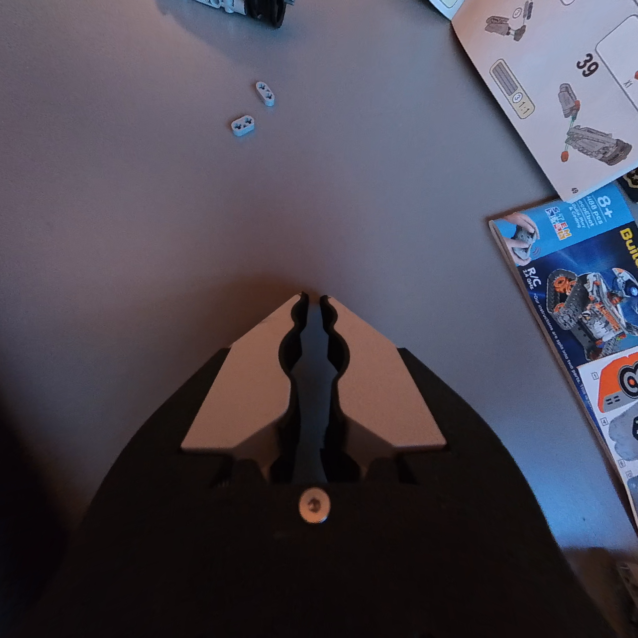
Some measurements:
From the camera's point of view, how much farther is the blue toy leaflet at x=583, y=276 than the spot at x=123, y=467?
13.1 cm.
Camera-to-grey table at x=138, y=207 range?
14.9 cm.
Next, the distance between the blue toy leaflet at x=583, y=276 and the grey table at x=138, y=207.
29.5 cm.
Distance of the spot at x=453, y=232 from the lens?
18.4 cm.
What's the camera's distance to the open instruction booklet at x=552, y=86?
18.7 cm.
